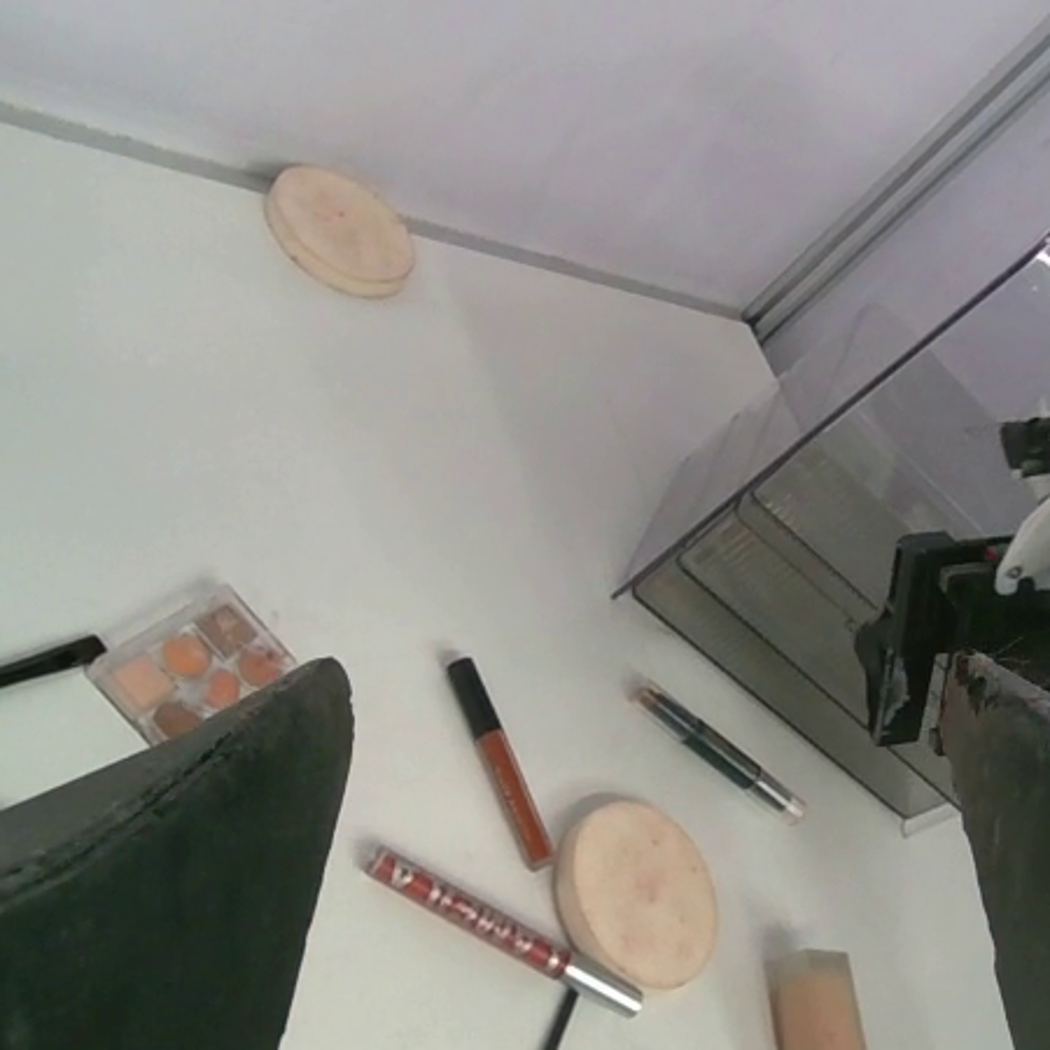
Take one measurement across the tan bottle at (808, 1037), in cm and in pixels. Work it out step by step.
Physical size ≈ 4.0 cm
Opposite edges: (777, 1042), (861, 1030)
Size in the image = √((861 - 777)² + (1042 - 1030)²) = 85 px
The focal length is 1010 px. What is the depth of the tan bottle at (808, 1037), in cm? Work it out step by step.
Depth = focal length × physical size / size in the image = 1010 × 4.0 / 85 = 47.5 cm
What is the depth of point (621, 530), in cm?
61.9
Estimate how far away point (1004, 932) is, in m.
0.125
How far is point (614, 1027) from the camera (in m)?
0.435
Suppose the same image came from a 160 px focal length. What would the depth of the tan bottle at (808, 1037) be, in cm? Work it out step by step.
Depth = focal length × physical size / size in the image = 160 × 4.0 / 85 = 7.5 cm
